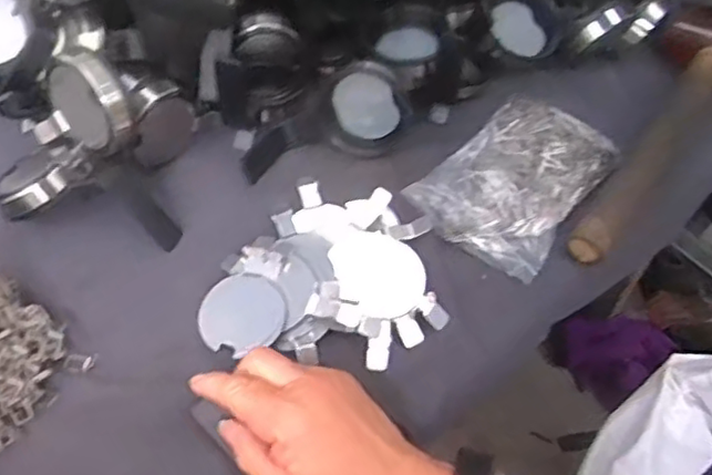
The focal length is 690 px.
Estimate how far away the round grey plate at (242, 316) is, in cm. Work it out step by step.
Edge pixels: (197, 316), (287, 316)
True size: about 5.9 cm
Size in pixels = 287 - 197 = 90 px
Distance = focal length * true size / size in pixels = 690 * 5.9 / 90 = 45.2 cm
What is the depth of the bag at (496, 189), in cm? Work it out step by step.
Edge pixels: (558, 107), (457, 247)
True size: about 13.0 cm
Size in pixels = sqrt((558 - 457)^2 + (247 - 107)^2) = 173 px
Distance = focal length * true size / size in pixels = 690 * 13.0 / 173 = 51.8 cm
